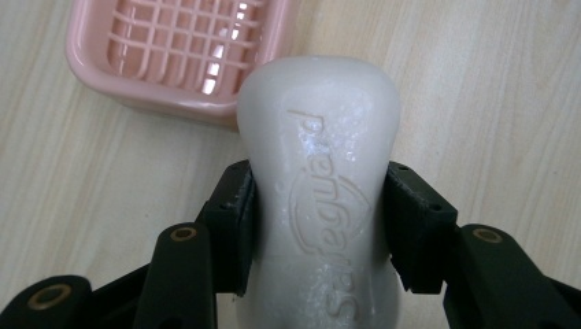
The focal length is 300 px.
| additional distance the dish located at x=185, y=56 beyond the point at x=322, y=150 (meters) | 0.061 |
| the dish located at x=185, y=56 distance from the point at x=554, y=102 (meters) | 0.183 |
| more remote of the point at x=126, y=314 and the point at x=92, y=66 | point at x=92, y=66 |
| the point at x=95, y=128 camera distance (meters) | 0.149 |
| farther item, the point at x=258, y=159 vs the point at x=554, y=102 | point at x=554, y=102 |
